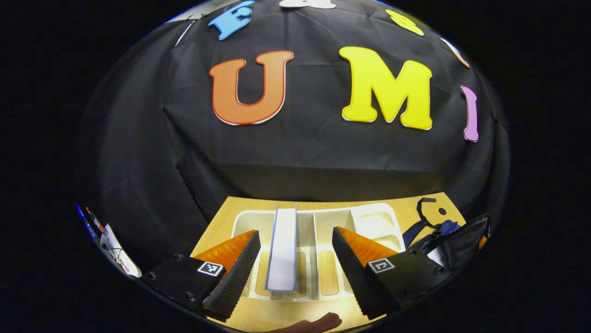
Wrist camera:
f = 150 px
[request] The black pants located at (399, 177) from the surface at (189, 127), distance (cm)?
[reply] black pants not visible
[request] Are the camera and the surface at (250, 215) separated by more than 60 cm? Write 1 for yes and 0 for no.
[reply] 0
[request] Where in the image do you see the wooden table, and how far from the camera (in cm)?
[reply] (221, 222), 45 cm
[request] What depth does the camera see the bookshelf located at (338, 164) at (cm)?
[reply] no bookshelf in this image
